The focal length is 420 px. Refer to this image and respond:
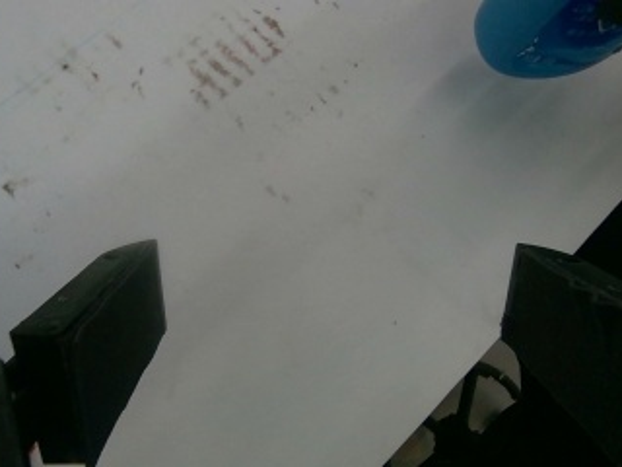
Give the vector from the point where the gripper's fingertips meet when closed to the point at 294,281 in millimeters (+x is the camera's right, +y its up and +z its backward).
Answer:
(-14, -21, -133)

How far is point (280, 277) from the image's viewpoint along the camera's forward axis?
245 mm

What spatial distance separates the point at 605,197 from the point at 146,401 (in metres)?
0.322

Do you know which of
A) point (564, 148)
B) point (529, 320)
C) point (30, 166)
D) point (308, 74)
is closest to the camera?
point (529, 320)

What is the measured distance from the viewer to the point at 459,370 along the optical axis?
261mm

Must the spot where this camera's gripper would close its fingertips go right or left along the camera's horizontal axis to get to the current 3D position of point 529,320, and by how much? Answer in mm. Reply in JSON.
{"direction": "right", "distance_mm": 39}

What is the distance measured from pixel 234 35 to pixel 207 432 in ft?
0.763

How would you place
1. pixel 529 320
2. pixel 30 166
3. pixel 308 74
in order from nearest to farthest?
pixel 529 320 < pixel 30 166 < pixel 308 74

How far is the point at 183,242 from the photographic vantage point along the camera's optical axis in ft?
0.774

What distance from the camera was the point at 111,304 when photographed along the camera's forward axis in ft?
0.235

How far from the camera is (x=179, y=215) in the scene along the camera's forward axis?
237 mm

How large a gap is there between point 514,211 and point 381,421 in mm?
158

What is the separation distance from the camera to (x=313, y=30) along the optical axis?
0.266 m

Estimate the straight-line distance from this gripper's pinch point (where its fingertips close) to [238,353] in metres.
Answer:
0.144

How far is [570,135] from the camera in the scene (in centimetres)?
29.7

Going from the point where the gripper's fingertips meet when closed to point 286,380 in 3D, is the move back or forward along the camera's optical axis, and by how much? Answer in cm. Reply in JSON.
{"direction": "forward", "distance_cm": 12.6}

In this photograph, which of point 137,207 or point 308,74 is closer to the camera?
point 137,207

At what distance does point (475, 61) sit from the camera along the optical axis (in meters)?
0.288

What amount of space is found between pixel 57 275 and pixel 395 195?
20.1 centimetres

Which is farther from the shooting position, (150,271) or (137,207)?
(137,207)

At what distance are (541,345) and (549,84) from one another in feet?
0.904

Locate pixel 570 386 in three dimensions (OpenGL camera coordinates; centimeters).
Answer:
(4.6, -2.7, -7.7)

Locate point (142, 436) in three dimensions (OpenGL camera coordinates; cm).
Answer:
(-9.1, -11.0, -22.1)

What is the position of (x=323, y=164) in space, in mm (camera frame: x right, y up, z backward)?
(7, 42, -257)

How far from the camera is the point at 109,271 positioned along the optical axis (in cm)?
7.8

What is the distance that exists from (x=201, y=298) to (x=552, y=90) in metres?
0.273

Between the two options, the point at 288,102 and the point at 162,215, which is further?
the point at 288,102
